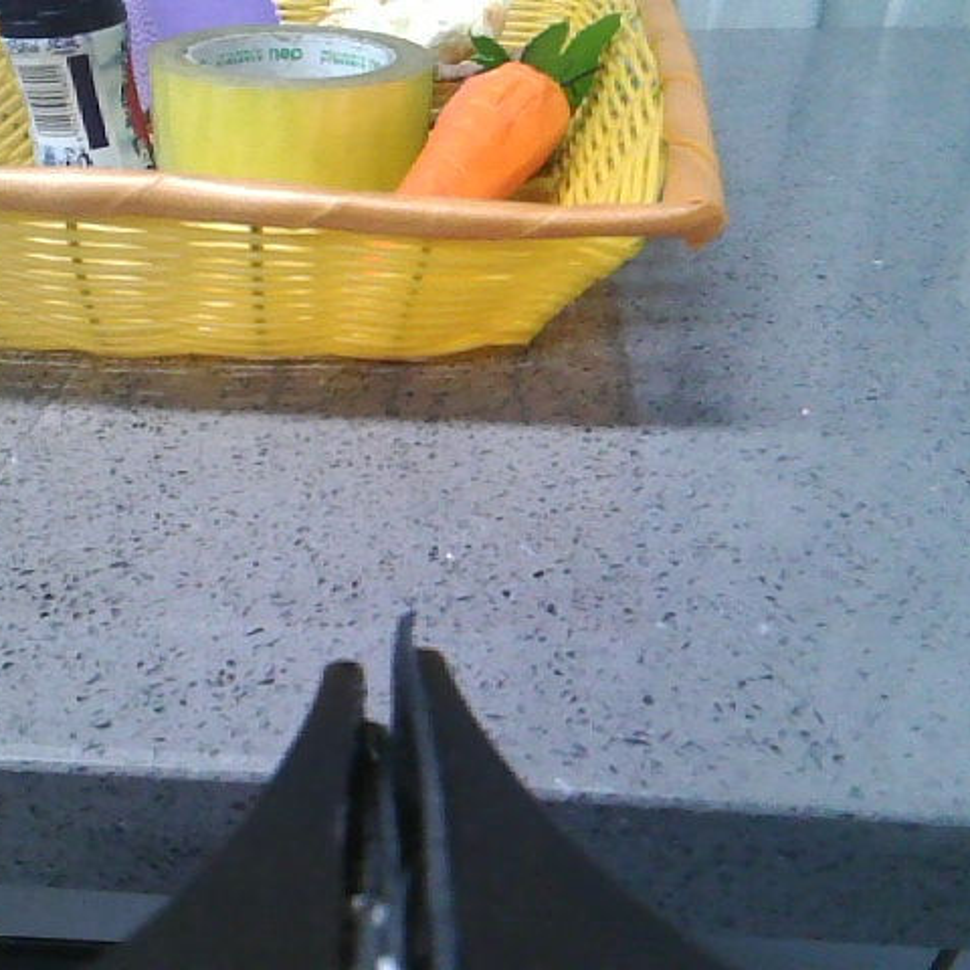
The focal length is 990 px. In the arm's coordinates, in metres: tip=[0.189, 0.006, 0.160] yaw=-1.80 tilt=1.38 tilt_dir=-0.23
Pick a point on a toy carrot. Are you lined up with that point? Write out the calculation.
Toy carrot: at (502, 126)
Going straight down, the gripper lands: below the image
Error right in the image ≈ 0.044 m
Error up in the image ≈ 0.264 m
Image right, in the arm's axes = (cos(yaw), sin(yaw)) = (cos(-1.80), sin(-1.80)) = (-0.227, -0.974)
Image up, in the arm's axes = (-sin(yaw), cos(yaw)) = (0.974, -0.227)
Move = error right × image right + error up × image up = 0.044 × (-0.227, -0.974) + 0.264 × (0.974, -0.227) = (0.247, -0.103) m
Goal = tip + move = (0.189, 0.006) + (0.247, -0.103) = (0.436, -0.097) m
Length of the move = √(0.247² + (-0.103)²) = 0.268 m
Lined up (within 0.02 m)? 0.268 ≥ 0.02, so no
